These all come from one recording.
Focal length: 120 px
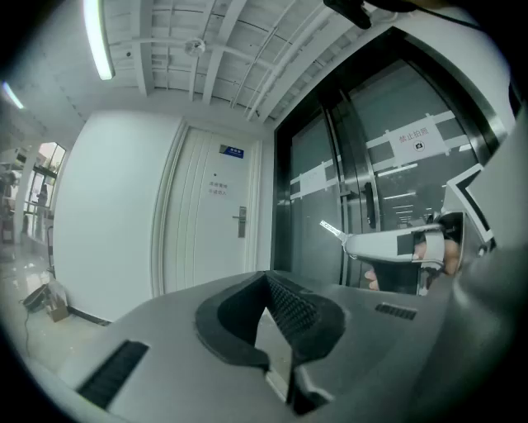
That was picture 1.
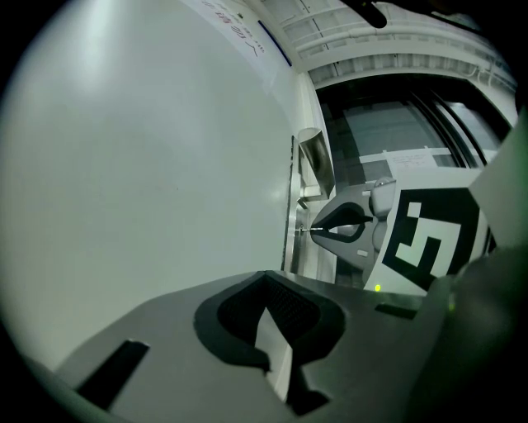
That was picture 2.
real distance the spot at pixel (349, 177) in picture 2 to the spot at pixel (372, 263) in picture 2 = 70 cm
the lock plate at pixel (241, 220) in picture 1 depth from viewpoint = 135 cm
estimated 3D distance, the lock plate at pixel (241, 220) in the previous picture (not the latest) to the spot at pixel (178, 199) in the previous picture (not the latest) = 69 cm
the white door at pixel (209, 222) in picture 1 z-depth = 120 cm
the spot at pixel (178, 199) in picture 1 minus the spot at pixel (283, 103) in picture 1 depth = -37 cm
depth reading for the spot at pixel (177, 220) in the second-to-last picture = 106 cm
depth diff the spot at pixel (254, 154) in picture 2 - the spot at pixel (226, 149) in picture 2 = 3 cm
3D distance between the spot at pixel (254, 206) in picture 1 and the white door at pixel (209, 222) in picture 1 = 52 cm
